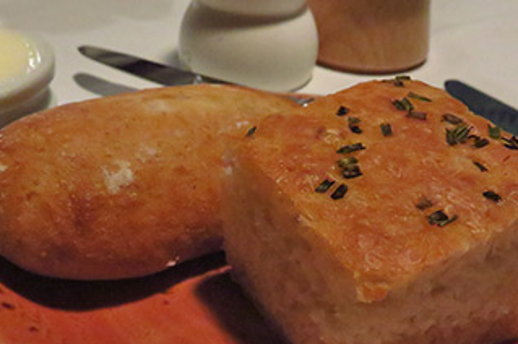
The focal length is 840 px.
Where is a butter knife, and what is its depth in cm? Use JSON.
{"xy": [146, 67], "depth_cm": 31.9}
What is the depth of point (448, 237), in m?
0.182
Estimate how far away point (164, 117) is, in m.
0.230
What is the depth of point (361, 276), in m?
0.175
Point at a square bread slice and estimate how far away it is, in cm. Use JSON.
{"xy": [388, 231], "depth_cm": 18.2}
